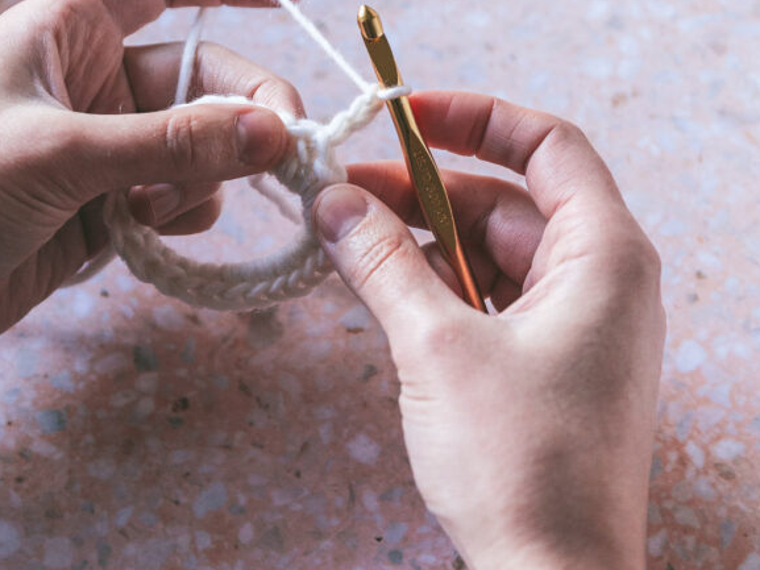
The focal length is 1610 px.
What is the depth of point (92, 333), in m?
0.550
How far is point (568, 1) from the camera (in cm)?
62.3
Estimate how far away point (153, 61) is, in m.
0.559
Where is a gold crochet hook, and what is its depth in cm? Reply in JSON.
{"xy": [418, 159], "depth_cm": 50.1}
